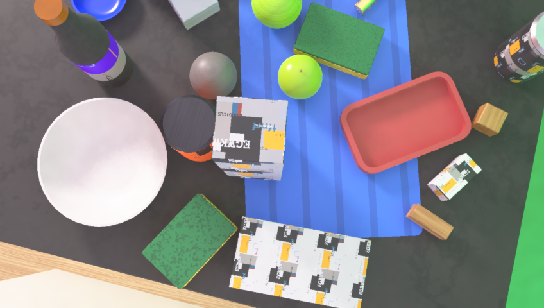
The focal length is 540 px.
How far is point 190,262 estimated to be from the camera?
28.43 inches

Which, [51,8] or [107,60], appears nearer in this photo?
[51,8]

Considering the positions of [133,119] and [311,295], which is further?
[133,119]

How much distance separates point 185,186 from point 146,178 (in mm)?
55

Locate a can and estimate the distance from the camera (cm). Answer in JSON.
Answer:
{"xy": [189, 126], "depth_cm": 67.3}

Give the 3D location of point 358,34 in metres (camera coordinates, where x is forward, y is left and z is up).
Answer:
(0.773, -0.125, 0.171)

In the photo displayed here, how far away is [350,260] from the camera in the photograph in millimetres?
690

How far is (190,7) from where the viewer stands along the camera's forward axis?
30.37 inches

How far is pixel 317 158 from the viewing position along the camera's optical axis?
0.778 m

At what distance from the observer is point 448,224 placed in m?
0.738

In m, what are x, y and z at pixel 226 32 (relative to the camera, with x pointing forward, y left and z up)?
(0.803, 0.067, 0.181)

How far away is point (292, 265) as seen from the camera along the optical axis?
690 mm

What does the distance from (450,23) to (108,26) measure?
1.671 feet

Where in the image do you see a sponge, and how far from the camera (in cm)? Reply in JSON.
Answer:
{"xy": [339, 40], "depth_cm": 77.2}

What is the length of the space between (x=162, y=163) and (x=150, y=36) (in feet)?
0.652

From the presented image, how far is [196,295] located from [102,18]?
2.724 feet

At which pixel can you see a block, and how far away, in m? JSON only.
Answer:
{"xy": [430, 221], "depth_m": 0.738}

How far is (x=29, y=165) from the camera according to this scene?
0.778 m

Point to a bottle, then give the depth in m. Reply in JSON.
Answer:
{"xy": [86, 43], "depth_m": 0.636}

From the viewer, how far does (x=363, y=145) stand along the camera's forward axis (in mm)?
778

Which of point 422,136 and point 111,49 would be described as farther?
point 422,136
